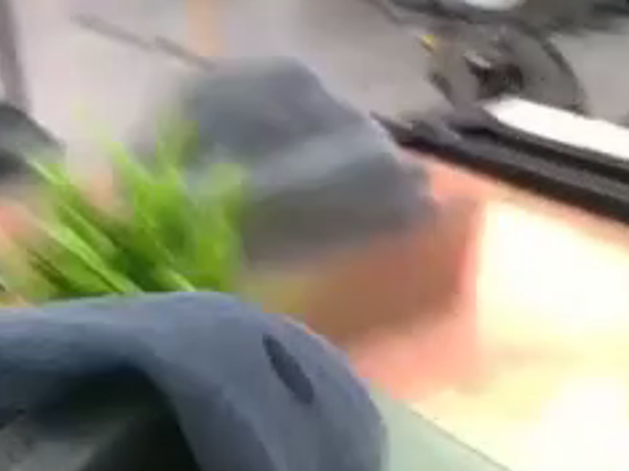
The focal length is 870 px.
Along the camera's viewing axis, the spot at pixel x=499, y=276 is 56.6cm out.
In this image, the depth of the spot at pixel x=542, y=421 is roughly 43.3cm.
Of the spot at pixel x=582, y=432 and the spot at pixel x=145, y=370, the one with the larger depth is the spot at pixel x=582, y=432.
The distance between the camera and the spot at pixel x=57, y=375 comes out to 8.9cm.
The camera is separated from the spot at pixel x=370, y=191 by 44.7cm.
